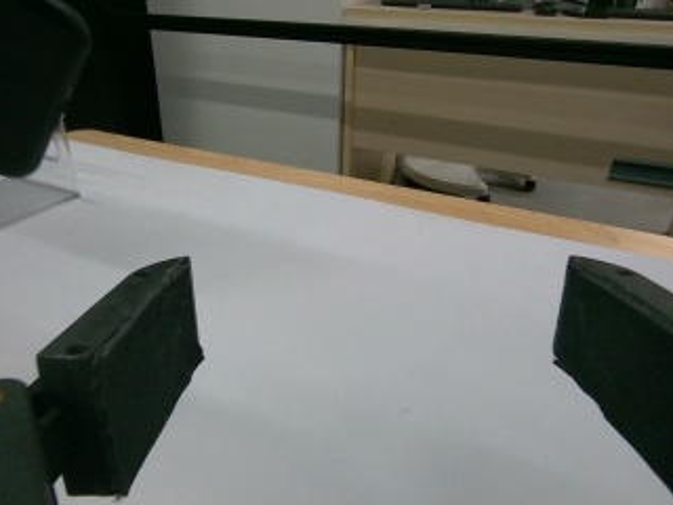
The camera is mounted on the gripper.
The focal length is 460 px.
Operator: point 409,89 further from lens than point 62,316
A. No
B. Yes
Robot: B
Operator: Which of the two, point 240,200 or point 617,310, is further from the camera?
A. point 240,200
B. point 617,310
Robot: A
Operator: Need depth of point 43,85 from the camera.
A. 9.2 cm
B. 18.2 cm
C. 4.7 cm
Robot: B
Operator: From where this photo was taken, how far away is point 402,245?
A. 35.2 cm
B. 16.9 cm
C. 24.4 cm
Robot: A
